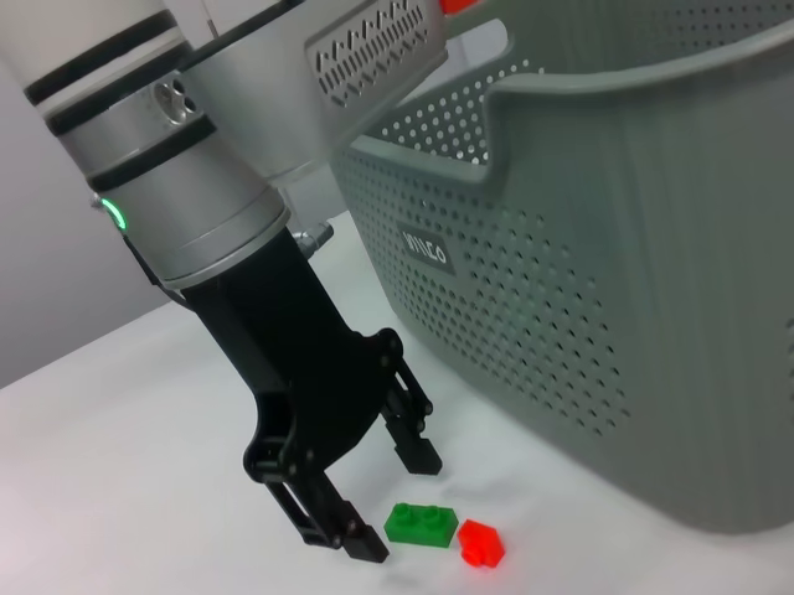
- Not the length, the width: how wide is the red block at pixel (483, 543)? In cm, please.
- 1.9 cm
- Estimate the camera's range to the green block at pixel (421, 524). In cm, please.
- 35.1 cm
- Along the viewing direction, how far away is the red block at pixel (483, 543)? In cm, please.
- 32.6 cm
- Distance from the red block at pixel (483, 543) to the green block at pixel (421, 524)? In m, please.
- 0.036 m
